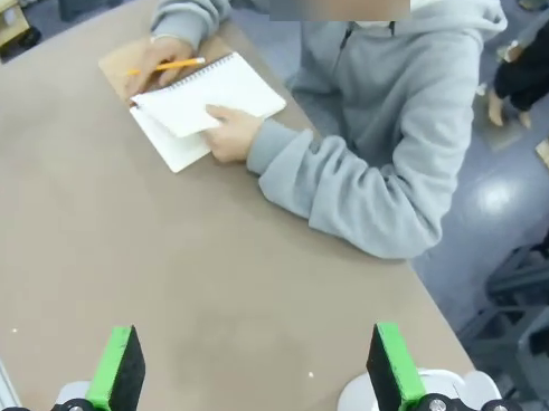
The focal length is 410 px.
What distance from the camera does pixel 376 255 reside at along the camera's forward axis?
0.548 meters

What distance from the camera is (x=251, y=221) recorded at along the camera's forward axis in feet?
1.898

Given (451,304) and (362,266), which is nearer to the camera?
(362,266)

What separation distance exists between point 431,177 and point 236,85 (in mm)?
347

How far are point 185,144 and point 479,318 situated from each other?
4.597 feet

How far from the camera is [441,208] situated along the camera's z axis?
1.734ft

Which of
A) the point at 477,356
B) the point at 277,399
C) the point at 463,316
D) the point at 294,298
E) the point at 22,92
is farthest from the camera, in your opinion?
the point at 463,316

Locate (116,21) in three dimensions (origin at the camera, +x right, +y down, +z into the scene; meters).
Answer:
(-0.307, -0.362, 0.696)

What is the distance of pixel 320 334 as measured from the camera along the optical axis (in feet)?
1.743

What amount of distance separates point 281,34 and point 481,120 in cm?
109.1

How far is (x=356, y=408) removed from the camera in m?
0.421

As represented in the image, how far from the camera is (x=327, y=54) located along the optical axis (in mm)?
695

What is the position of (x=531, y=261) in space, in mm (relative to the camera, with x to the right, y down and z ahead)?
(1105, 225, 1488)

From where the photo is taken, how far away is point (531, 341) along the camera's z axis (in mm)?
1057

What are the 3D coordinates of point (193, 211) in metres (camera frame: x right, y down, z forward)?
(-0.115, 0.008, 0.574)

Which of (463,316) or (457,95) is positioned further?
(463,316)

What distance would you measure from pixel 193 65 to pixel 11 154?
34.4 centimetres

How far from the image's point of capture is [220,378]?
0.495 metres

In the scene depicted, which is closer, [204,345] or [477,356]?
[204,345]

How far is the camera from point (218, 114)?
58.3 centimetres

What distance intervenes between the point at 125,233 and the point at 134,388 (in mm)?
460

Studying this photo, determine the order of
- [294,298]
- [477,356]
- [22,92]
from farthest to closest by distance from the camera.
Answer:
[477,356], [22,92], [294,298]

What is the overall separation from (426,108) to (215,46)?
38.8 centimetres
